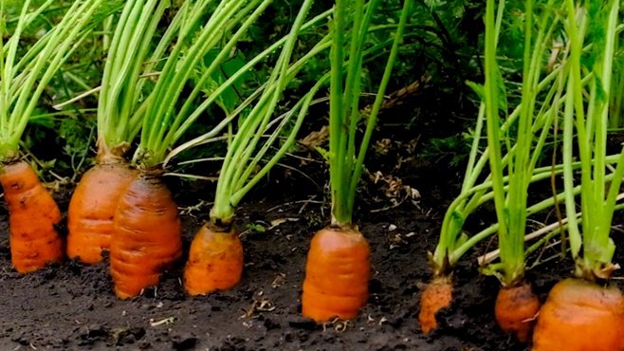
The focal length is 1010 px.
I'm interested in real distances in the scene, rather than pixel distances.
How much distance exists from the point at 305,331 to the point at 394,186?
50 cm

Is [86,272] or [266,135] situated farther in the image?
[266,135]

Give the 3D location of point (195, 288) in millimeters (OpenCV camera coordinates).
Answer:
(-230, 224, 2017)

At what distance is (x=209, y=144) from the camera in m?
2.59

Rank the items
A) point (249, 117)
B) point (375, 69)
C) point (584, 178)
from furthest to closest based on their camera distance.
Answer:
point (375, 69) > point (249, 117) > point (584, 178)

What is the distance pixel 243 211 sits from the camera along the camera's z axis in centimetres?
238

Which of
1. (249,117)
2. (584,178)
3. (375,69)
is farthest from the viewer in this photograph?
(375,69)

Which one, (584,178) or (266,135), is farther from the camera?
(266,135)

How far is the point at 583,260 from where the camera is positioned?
1652mm

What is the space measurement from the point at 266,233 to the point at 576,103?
0.88m

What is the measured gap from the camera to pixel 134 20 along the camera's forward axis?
212cm

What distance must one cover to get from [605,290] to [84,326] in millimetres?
955

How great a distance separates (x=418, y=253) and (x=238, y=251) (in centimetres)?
37

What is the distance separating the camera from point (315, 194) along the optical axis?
2413 millimetres

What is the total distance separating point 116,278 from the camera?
207cm

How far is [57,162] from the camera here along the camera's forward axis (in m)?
2.79

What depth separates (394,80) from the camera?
2500 mm

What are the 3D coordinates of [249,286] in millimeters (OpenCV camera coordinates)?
(-125, 220, 2038)

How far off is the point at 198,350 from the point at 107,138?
0.59 meters

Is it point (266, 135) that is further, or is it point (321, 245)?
point (266, 135)

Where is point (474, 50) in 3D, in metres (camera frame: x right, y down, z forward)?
(0.35, -0.27, 2.18)

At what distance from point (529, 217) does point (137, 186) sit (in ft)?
2.68

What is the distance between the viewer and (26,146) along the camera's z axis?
8.60ft
